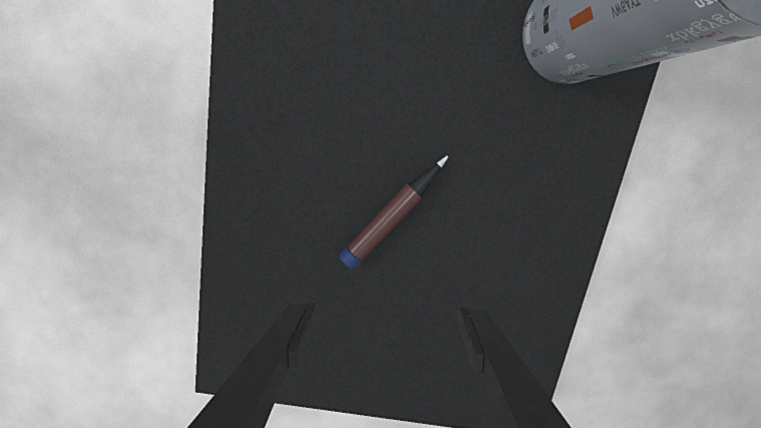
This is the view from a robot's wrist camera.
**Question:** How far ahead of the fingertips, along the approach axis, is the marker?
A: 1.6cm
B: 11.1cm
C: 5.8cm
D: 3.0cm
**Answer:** B

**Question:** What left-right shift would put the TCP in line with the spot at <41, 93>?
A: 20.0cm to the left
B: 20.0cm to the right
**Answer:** A

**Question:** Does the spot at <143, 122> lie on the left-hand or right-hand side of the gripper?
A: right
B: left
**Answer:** B

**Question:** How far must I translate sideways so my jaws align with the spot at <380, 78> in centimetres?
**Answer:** 0.5cm to the left

